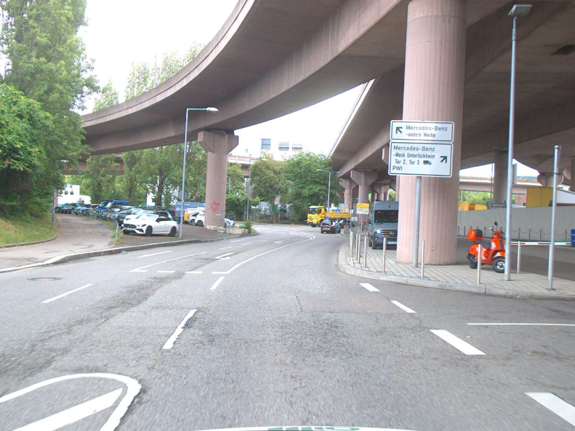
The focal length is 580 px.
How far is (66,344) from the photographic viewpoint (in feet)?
23.3

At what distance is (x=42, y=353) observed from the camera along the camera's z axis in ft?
21.7

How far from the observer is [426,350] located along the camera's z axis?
6976 millimetres

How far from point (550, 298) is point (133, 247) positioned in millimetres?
19928

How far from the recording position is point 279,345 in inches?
285

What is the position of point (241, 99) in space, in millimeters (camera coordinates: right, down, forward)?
(-3800, -9095, 47616)

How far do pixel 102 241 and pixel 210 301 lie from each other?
20.6m

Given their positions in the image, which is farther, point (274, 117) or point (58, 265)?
point (274, 117)

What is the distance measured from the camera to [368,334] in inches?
314

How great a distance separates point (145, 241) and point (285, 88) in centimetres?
1350

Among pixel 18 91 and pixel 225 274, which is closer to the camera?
pixel 225 274

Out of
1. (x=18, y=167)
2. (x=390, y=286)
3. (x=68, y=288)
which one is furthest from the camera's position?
(x=18, y=167)

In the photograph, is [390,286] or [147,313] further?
[390,286]

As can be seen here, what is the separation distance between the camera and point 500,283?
1409 centimetres

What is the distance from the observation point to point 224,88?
47968 mm

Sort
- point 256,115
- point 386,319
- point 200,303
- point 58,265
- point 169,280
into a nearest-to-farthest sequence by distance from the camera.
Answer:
point 386,319 < point 200,303 < point 169,280 < point 58,265 < point 256,115

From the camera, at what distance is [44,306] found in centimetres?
992

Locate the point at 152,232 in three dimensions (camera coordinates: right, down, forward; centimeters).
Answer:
(-874, 102, 3738)

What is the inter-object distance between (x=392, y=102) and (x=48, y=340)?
50.4m

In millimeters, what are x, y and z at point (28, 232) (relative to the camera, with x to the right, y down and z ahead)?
(-11726, 728, 26165)

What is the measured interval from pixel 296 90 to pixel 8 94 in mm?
17369

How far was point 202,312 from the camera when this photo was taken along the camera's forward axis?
373 inches

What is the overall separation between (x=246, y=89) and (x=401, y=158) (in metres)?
30.4
